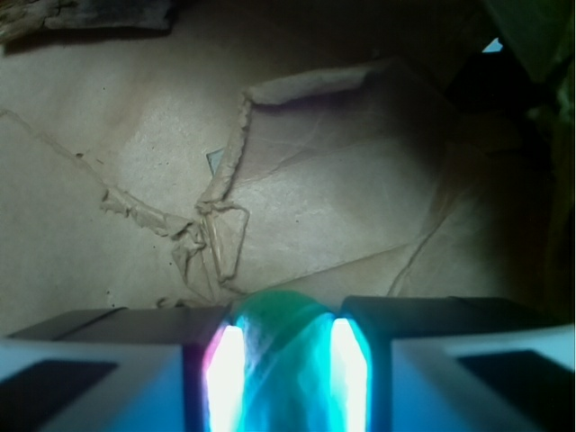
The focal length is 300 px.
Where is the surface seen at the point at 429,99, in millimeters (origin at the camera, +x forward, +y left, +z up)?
(79, -43, 33)

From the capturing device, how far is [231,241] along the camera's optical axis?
0.076 metres

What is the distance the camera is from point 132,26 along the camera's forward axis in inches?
3.14

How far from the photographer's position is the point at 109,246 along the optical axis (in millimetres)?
74

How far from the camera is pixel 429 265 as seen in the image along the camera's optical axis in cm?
7.5

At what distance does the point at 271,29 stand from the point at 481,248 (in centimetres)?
8.8

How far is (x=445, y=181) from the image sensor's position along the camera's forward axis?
0.079 metres

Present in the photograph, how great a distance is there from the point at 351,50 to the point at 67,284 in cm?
10.2

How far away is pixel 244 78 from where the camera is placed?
85 mm

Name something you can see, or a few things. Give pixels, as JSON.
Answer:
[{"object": "green ball", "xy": [286, 346]}]

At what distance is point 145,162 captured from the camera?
7.8 cm

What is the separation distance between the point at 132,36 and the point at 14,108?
0.128 ft

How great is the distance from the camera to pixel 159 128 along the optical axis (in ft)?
0.263

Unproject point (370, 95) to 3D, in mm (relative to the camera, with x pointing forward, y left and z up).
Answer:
(76, -25, 33)

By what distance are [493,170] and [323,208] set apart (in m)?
0.049

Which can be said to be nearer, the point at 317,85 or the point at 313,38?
the point at 317,85
